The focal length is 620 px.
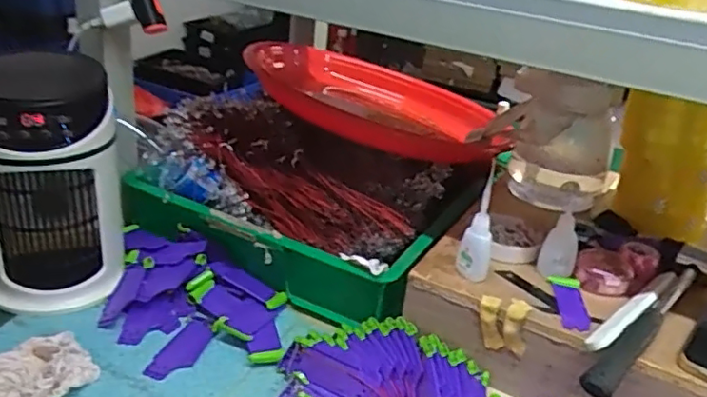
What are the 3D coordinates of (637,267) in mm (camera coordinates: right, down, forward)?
(288, 71, 634)

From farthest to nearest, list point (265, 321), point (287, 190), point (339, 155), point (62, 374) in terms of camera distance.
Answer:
point (339, 155) > point (287, 190) > point (265, 321) > point (62, 374)

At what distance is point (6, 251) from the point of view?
64.8 cm

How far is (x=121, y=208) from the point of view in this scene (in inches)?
29.27

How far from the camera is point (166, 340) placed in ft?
2.025

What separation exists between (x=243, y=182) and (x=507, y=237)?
1.038 ft

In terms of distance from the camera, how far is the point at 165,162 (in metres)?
0.753

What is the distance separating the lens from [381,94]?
1.052 m

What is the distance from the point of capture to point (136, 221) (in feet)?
2.464

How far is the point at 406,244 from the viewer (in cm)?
69.4

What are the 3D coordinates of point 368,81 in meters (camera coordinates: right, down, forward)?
(0.026, -0.201, 1.066)

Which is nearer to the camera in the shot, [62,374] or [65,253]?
[62,374]

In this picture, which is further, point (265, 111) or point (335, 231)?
point (265, 111)

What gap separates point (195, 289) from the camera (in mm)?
672

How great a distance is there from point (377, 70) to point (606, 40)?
58.7cm

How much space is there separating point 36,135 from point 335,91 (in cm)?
53.7

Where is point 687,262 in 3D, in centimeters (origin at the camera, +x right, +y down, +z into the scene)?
(34.3, 6.5, 64.1)

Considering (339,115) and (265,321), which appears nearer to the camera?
(265,321)

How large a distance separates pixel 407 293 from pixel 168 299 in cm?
25.4

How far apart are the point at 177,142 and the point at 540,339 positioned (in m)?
0.484

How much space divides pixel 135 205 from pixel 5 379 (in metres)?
0.261

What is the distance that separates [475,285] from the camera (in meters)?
0.599

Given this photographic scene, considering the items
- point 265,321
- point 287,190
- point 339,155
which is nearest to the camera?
point 265,321
